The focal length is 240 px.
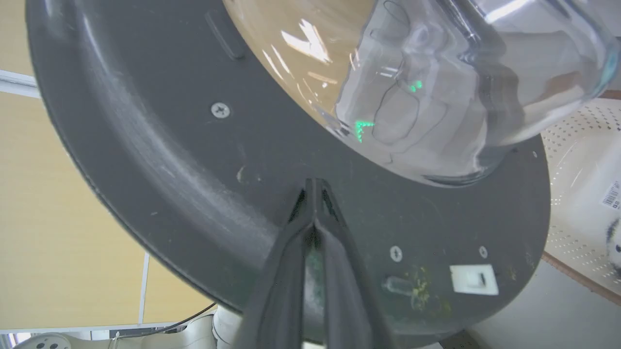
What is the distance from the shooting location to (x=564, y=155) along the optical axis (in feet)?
1.386
